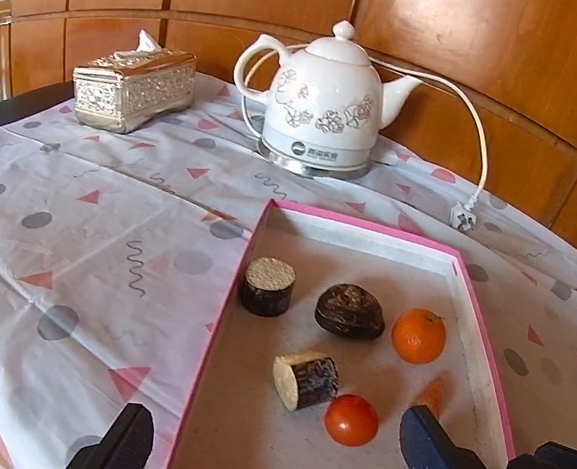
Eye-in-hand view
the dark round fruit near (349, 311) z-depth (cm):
24.8
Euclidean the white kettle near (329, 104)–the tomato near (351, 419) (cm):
35.1
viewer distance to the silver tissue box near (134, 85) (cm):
47.9
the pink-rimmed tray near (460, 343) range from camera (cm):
27.8
